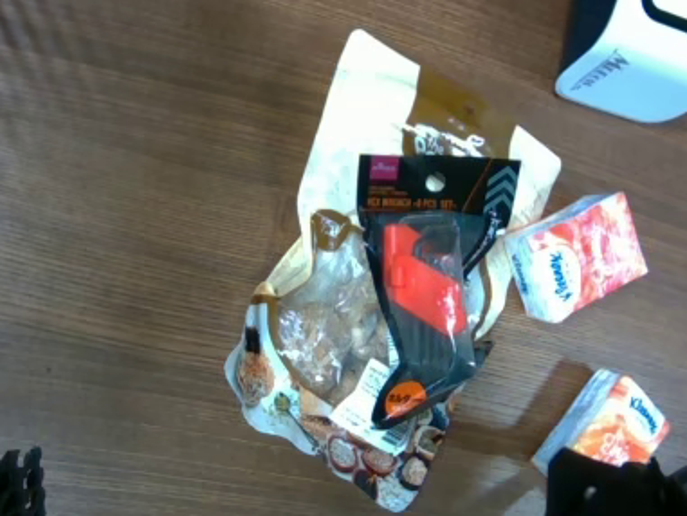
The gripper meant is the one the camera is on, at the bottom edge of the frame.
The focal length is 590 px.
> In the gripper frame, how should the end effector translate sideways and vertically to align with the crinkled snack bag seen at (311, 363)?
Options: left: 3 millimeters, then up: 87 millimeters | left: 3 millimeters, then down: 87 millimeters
left: 3 millimeters, then down: 87 millimeters
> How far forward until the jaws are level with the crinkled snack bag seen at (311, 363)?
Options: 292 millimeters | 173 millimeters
173 millimeters
